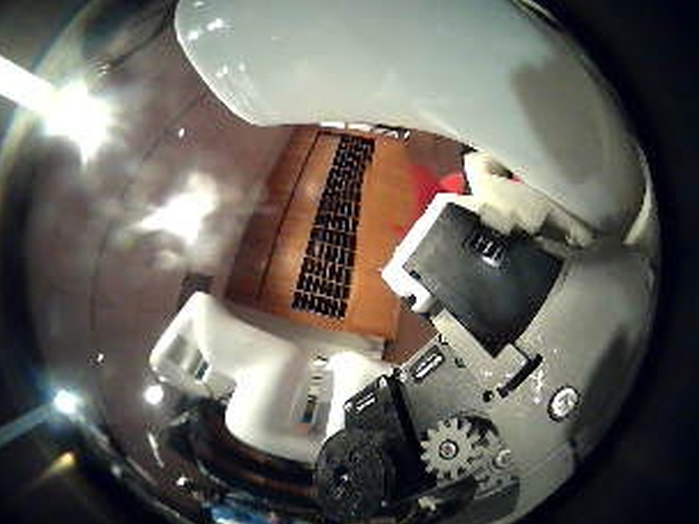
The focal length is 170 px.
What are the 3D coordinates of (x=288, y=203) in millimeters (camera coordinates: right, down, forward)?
(-1061, -1021, 2851)

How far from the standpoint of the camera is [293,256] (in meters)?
2.72

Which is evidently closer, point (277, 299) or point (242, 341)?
point (242, 341)

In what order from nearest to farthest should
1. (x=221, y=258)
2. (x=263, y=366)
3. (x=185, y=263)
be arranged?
(x=263, y=366)
(x=185, y=263)
(x=221, y=258)

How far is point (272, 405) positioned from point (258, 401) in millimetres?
17

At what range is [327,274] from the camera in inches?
107.29

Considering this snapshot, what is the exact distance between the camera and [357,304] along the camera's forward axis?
264.7cm

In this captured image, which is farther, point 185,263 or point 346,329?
point 346,329

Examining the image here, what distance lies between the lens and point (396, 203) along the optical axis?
2.97 metres

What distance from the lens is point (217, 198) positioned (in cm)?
189.0

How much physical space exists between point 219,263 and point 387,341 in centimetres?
290.1

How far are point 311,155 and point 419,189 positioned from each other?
10.104 ft

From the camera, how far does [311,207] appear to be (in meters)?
2.87

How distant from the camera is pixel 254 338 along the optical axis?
20.7 centimetres

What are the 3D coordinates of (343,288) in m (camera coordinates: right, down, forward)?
(-0.087, 0.412, 2.701)

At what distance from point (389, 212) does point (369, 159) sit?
125.1 centimetres

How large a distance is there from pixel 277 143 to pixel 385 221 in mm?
2501

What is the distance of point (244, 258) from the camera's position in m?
2.63

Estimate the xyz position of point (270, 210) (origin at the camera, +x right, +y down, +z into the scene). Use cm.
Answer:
(-137.5, -89.3, 278.9)

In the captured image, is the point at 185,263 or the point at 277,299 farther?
the point at 277,299

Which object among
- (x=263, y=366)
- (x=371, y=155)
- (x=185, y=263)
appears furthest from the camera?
(x=371, y=155)

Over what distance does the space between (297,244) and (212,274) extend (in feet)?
4.65

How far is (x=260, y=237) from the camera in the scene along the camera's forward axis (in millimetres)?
2702
